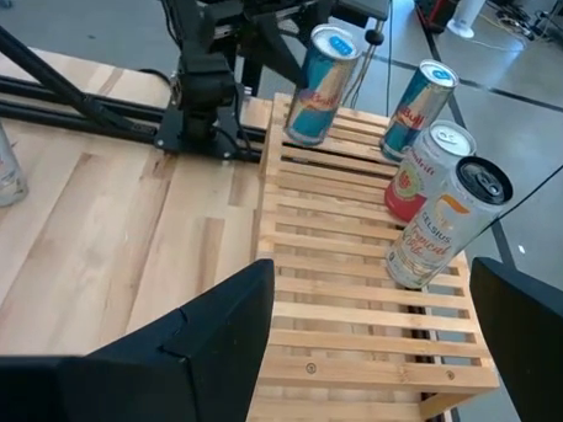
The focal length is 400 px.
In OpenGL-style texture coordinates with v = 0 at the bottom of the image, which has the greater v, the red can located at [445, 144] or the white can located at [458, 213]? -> The red can.
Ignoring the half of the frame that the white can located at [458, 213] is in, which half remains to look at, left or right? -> Left.
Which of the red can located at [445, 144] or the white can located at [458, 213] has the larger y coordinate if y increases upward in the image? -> The red can.
